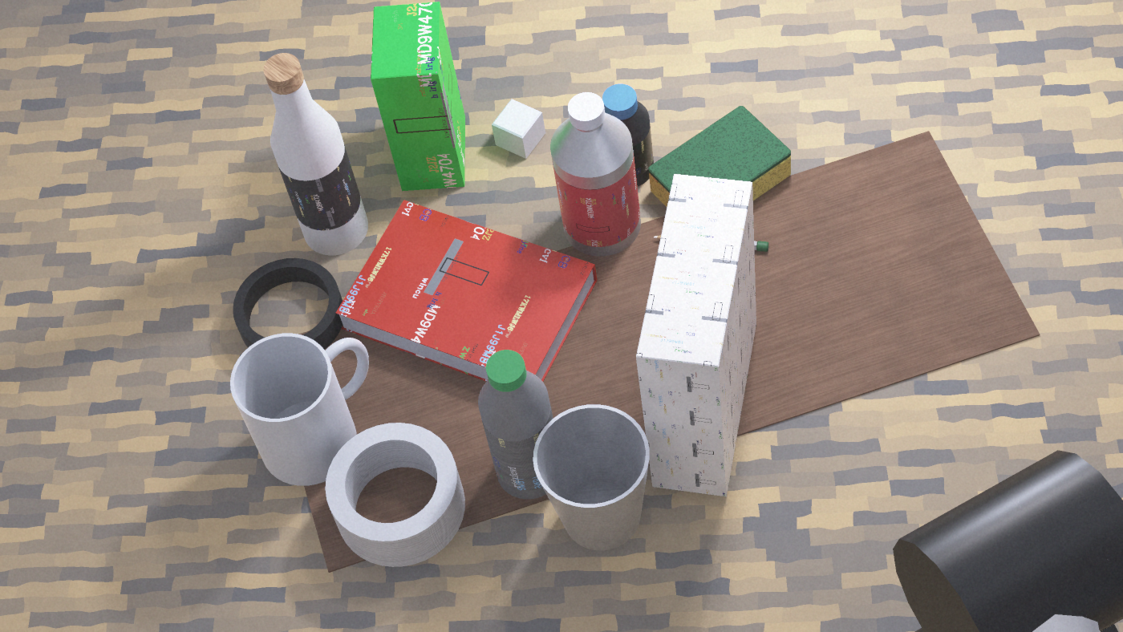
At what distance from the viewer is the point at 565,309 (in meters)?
1.72

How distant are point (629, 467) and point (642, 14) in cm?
51.5

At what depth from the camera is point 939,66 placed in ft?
6.08

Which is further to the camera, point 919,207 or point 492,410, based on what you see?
point 919,207

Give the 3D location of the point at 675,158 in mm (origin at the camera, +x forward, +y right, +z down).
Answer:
(1781, 101, -141)

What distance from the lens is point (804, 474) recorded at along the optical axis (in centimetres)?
164.3

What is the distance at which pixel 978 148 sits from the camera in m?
1.80

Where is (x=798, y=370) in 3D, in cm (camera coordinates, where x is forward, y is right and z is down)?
(169.3, 20.1, 4.7)

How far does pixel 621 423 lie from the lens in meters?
1.58

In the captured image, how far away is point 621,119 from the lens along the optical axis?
1.74 m

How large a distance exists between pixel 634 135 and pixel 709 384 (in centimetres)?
34.4

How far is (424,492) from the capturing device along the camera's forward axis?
1.67 meters

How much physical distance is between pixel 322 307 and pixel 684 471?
14.84 inches

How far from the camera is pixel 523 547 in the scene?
1.63 meters

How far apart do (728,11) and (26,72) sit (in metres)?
0.69

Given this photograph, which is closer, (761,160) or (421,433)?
(421,433)
